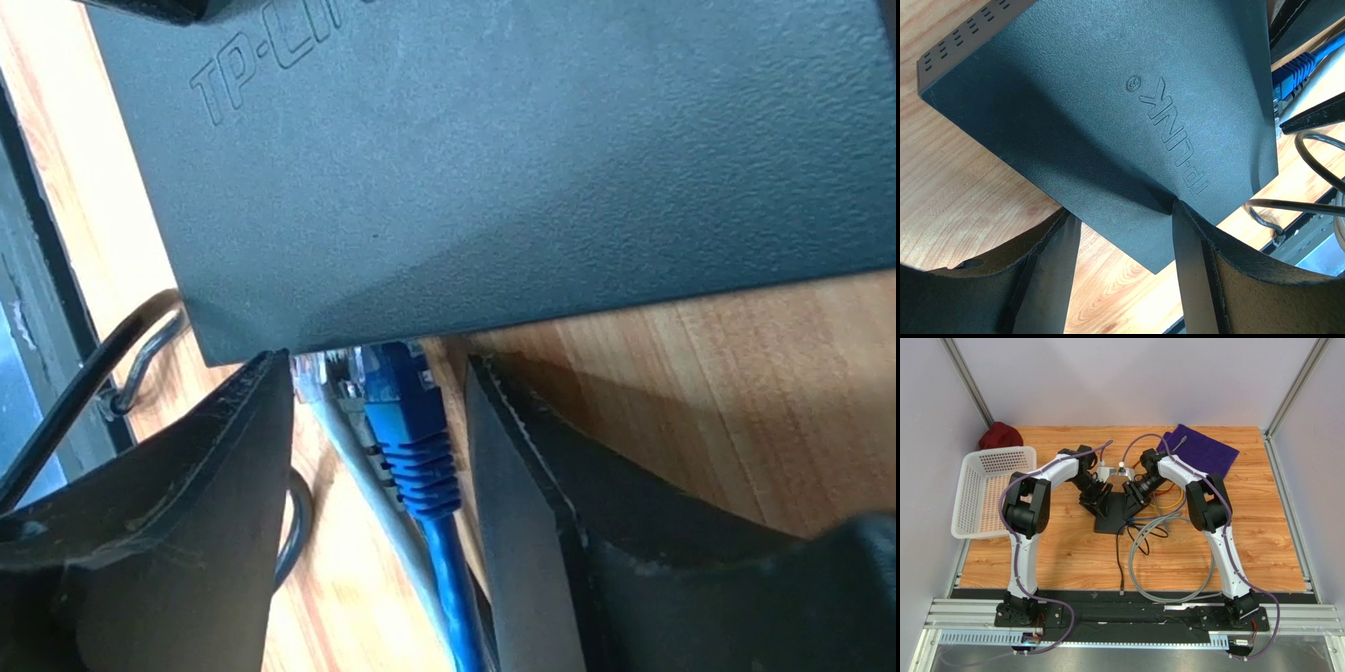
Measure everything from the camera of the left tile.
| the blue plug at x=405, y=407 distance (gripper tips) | 0.8 cm |
